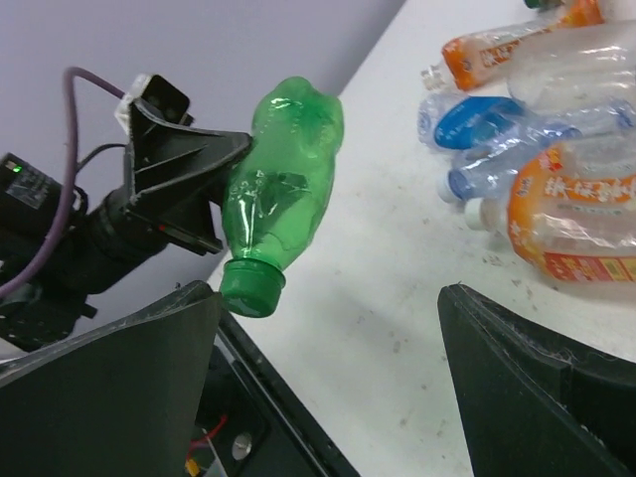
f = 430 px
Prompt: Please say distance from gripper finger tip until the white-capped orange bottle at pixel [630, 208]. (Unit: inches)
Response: 9.1 inches

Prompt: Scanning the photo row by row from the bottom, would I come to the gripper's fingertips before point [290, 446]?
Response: no

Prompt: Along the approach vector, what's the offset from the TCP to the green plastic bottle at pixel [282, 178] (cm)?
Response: 9.5 centimeters

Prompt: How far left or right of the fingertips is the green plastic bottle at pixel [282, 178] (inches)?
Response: left 1.0 inches

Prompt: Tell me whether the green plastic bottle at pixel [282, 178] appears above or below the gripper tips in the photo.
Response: above

